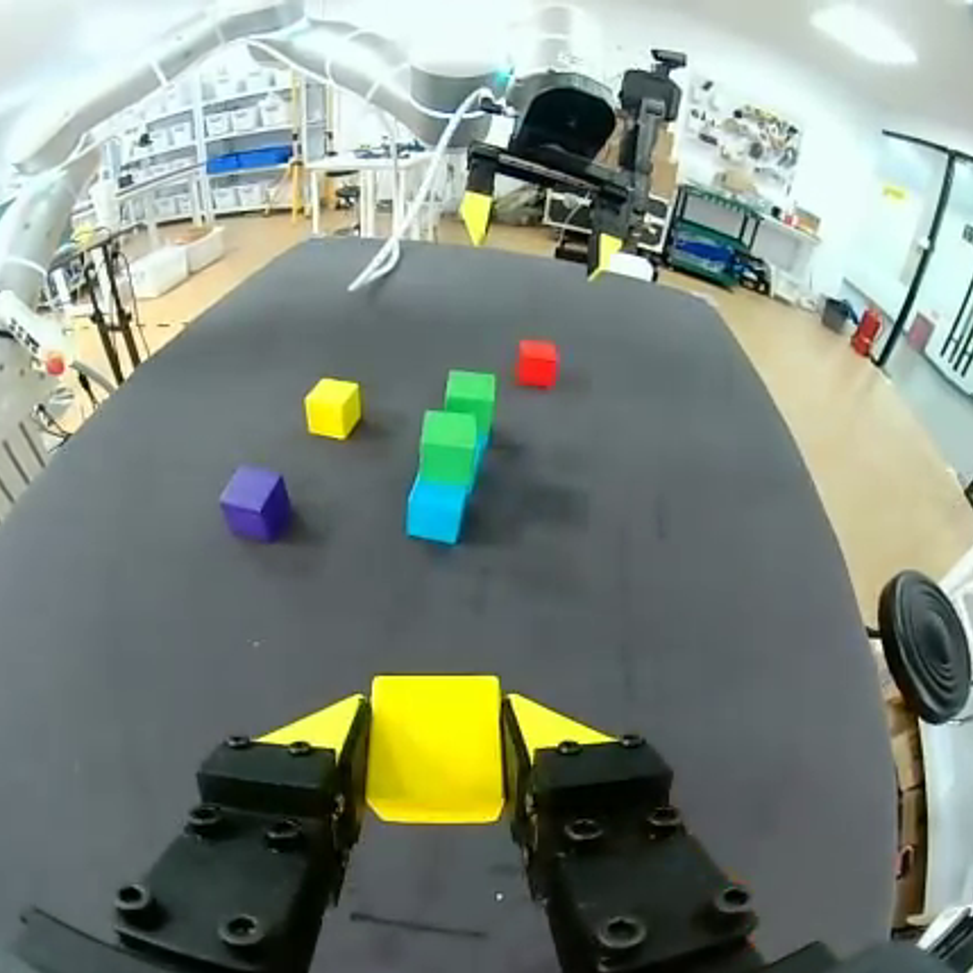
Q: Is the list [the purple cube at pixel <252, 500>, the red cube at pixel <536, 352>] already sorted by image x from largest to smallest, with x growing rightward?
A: No.
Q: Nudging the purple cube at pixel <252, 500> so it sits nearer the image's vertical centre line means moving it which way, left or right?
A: Right.
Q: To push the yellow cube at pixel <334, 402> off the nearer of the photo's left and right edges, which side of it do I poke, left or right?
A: Right.
